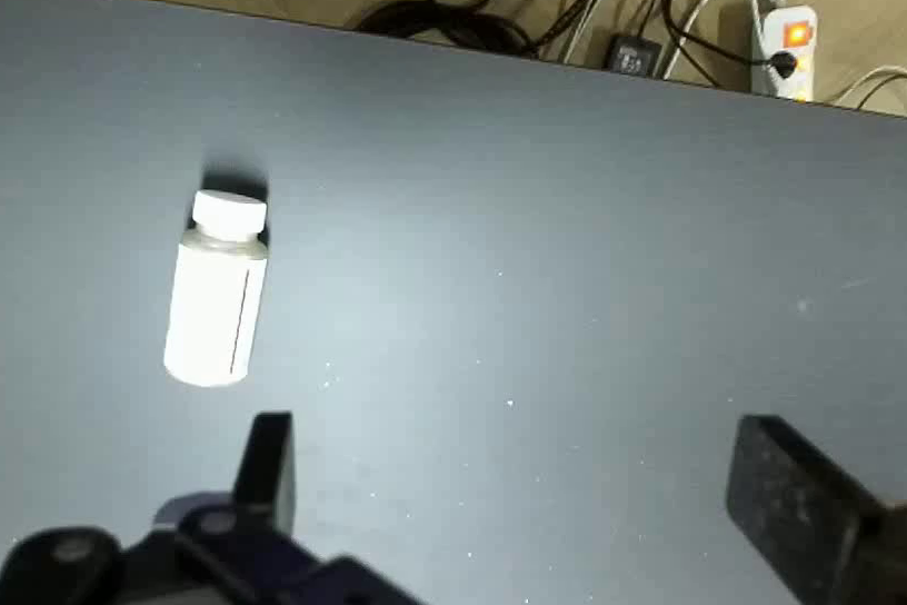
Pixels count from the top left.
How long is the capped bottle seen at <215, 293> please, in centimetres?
11.4 centimetres
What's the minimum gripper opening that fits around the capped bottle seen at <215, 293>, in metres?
0.050 metres
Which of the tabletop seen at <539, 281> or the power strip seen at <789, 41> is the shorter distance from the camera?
The tabletop
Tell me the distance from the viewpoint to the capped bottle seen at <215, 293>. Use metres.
0.466 metres
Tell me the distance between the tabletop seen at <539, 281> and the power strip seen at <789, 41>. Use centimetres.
99.4 centimetres
